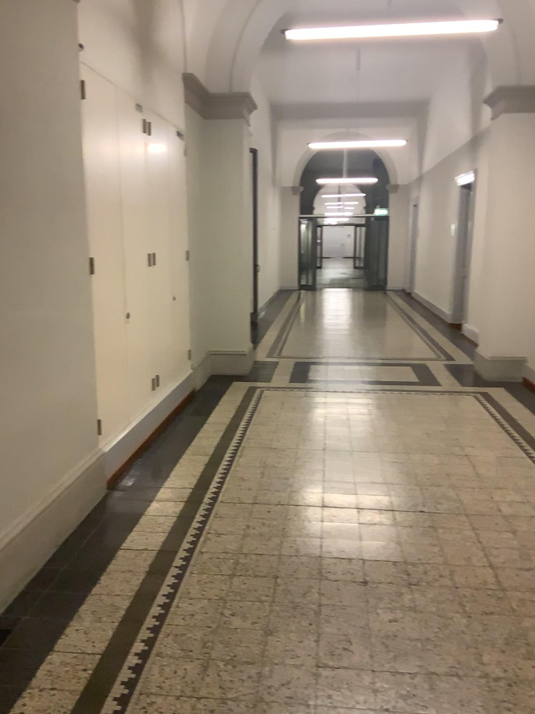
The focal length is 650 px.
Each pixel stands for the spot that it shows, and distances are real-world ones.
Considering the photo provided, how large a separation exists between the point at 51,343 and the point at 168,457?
161 cm

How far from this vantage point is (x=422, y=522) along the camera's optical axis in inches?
140

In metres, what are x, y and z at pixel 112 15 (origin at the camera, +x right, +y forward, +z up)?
(-0.97, 3.99, 2.13)

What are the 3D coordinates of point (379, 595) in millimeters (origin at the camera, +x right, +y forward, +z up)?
(482, 2836, -1027)

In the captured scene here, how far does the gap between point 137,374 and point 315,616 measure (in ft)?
8.16

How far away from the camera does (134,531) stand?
3429 millimetres

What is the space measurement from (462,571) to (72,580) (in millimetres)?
1777

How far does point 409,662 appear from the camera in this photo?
7.86ft

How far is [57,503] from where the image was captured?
3.24m

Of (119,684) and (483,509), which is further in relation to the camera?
(483,509)

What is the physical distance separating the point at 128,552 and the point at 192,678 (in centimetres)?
100

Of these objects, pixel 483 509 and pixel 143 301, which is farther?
pixel 143 301

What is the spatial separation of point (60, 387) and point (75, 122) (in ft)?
4.55

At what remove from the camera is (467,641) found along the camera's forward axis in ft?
8.27

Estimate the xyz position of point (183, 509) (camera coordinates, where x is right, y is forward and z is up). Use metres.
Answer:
(-0.48, 3.71, -0.87)

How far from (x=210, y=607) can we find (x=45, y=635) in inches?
25.9

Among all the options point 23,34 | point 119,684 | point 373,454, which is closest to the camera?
point 119,684

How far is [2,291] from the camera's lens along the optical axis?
267cm

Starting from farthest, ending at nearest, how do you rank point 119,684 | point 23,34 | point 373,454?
point 373,454 → point 23,34 → point 119,684

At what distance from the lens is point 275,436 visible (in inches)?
197

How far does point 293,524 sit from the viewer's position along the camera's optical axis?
3.53 m

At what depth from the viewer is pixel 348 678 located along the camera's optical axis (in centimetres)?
232

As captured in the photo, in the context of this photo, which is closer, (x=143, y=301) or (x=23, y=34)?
(x=23, y=34)
